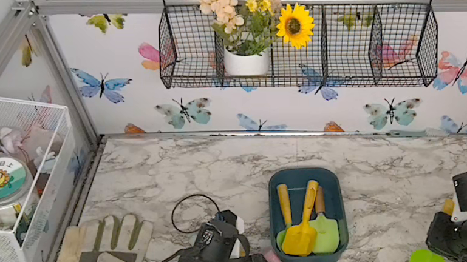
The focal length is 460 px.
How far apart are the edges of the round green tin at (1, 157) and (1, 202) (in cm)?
7.5
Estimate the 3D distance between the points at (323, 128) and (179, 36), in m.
0.466
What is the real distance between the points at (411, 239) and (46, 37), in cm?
92.3
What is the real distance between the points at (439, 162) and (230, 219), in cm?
64.0
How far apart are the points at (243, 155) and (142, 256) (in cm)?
36.4
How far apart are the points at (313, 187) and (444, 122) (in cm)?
43.7
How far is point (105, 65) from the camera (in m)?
1.101
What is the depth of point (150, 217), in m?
1.076
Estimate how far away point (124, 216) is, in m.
1.050
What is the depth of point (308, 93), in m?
1.175
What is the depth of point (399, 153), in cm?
119.9
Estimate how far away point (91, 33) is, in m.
1.027
